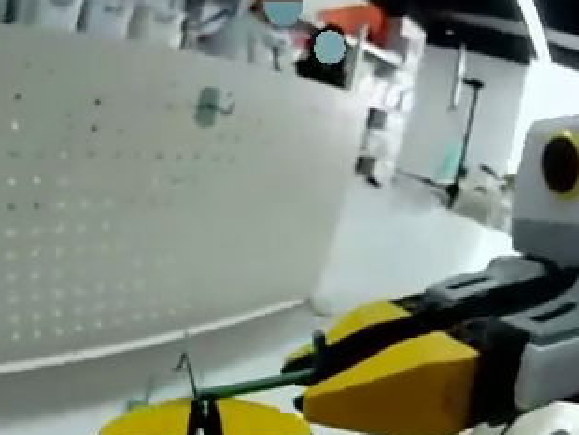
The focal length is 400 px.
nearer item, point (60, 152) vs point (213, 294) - Point (60, 152)
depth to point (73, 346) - 40 cm
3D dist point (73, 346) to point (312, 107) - 44 cm
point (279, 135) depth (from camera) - 51 cm
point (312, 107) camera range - 54 cm
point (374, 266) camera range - 97 cm
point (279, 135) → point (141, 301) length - 28 cm
